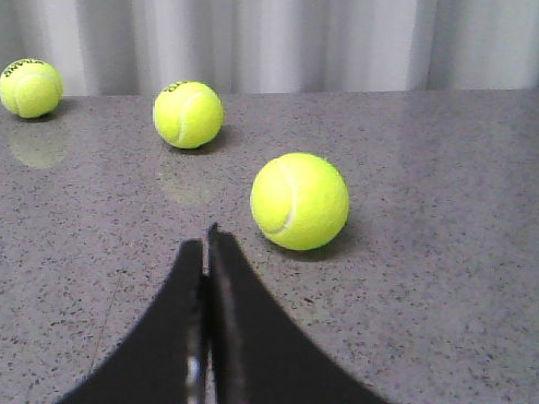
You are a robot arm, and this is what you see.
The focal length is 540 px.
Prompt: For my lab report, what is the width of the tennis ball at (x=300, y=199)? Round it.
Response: The tennis ball at (x=300, y=199) measures 7 cm across.

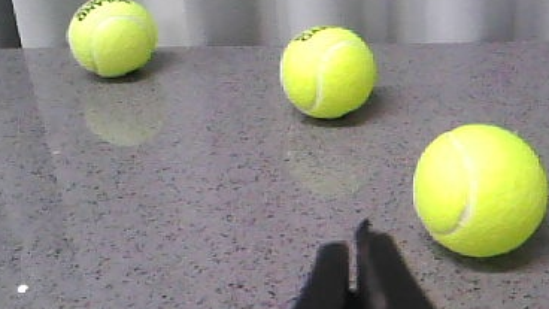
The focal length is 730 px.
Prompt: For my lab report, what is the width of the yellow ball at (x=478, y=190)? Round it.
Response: The yellow ball at (x=478, y=190) measures 7 cm across.

